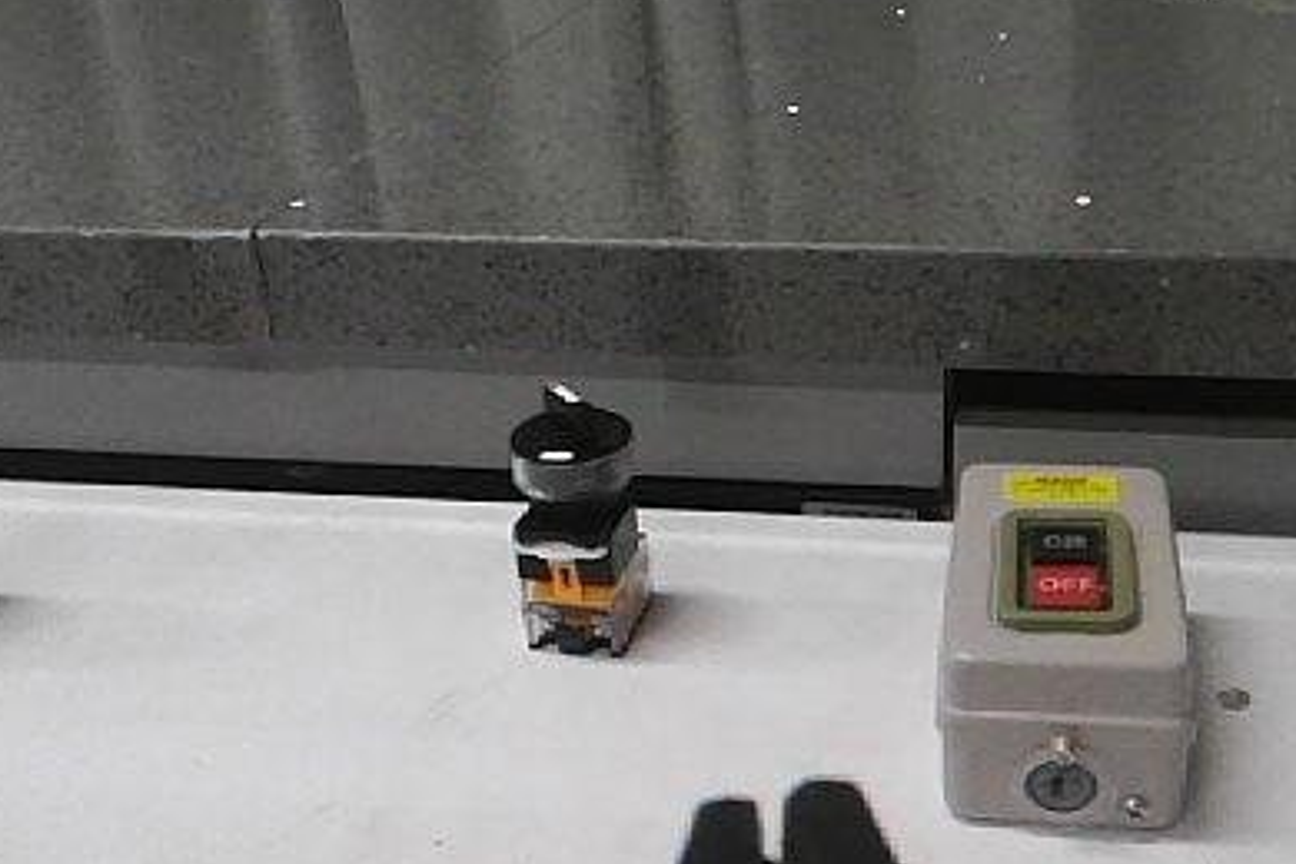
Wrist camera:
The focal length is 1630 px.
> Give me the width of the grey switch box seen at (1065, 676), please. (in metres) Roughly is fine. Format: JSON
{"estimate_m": 0.06}
